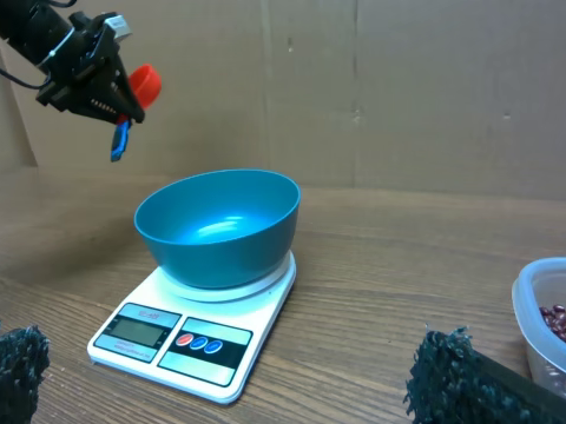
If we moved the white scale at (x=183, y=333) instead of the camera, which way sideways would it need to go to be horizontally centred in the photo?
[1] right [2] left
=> [1] right
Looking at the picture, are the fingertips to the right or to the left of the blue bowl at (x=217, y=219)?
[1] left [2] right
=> [2] right
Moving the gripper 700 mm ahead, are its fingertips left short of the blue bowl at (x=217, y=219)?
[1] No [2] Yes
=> [1] No
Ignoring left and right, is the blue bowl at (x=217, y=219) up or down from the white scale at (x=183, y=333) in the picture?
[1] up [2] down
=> [1] up
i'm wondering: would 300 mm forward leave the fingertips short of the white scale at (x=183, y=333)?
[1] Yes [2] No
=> [2] No
